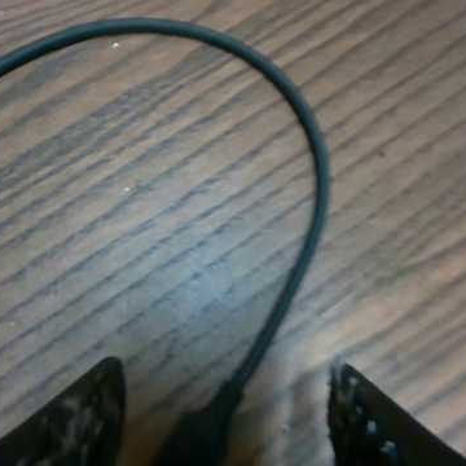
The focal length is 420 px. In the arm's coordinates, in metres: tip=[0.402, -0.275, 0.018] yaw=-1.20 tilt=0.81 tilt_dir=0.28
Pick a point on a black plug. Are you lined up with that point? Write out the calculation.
Black plug: pixel (196, 445)
Spot straight below the gripper: (221, 383)
Offset right in the picture ≈ -0.006 m
Offset up in the picture ≈ -0.016 m
Picture right, in the arm's axes = (cos(yaw), sin(yaw)) = (cos(-1.20), sin(-1.20)) = (0.362, -0.932)
Picture up, in the arm's axes = (-sin(yaw), cos(yaw)) = (0.932, 0.362)
Move = offset right * picture right + offset up * picture up = -0.006 * (0.362, -0.932) + (-0.016) * (0.932, 0.362) = (-0.017, 0.000) m
New position = tip + move = (0.402, -0.275) + (-0.017, 0.000) = (0.385, -0.275) m
Distance to move = sqrt((-0.017)^2 + 0.000^2) = 0.017 m
Lined up (within 0.02 m)? 0.017 < 0.02, so yes
